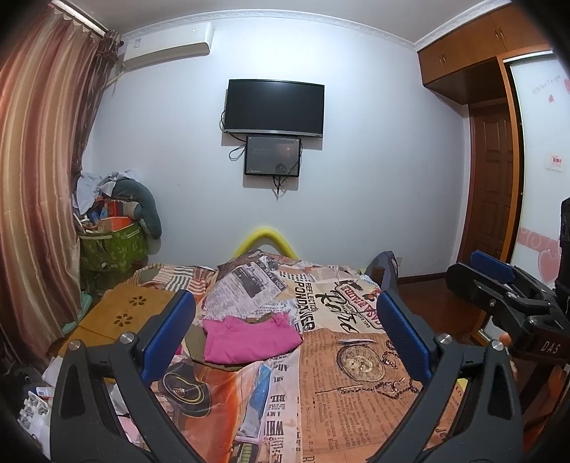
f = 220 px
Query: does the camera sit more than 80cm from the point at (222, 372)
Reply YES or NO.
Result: NO
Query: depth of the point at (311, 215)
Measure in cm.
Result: The camera is 170.4cm from the point at (311, 215).
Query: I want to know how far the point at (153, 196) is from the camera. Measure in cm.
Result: It's 152.2cm away.
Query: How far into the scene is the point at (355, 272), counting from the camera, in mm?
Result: Its depth is about 1123mm.
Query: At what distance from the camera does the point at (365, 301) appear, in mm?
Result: Around 738mm.
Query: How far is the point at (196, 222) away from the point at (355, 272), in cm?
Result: Somewhere around 121.9cm.
